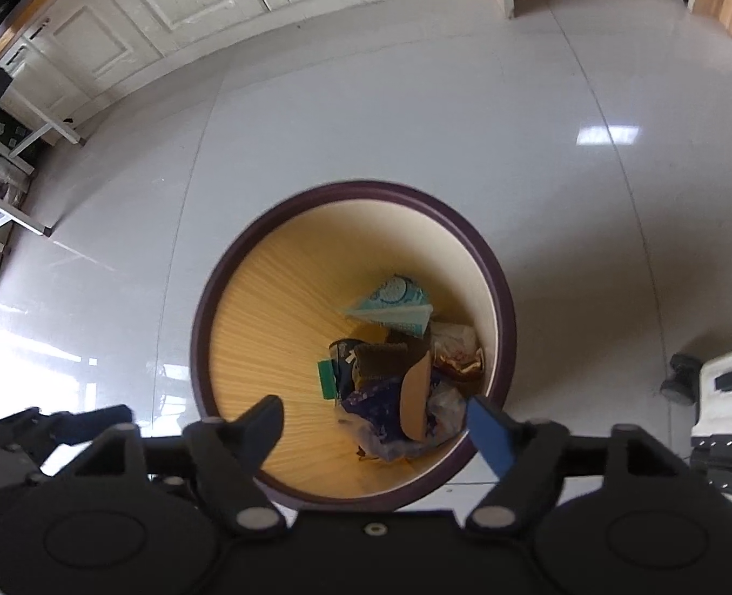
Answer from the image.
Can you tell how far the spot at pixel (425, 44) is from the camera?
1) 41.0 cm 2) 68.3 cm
2
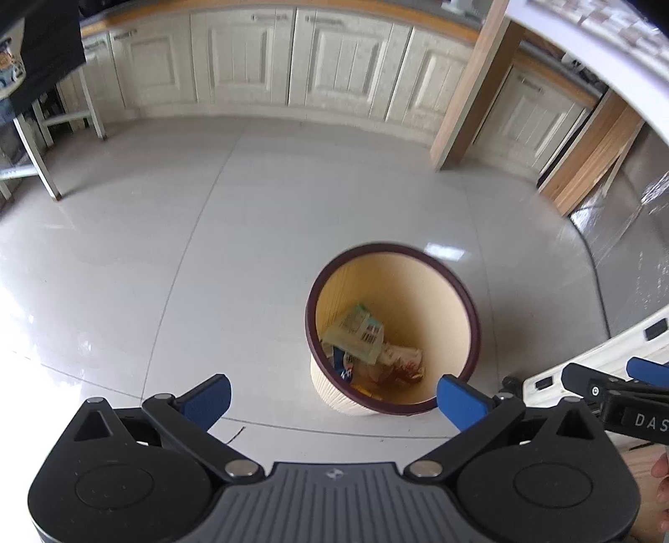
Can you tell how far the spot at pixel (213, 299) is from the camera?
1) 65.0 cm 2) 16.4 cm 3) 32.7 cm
1
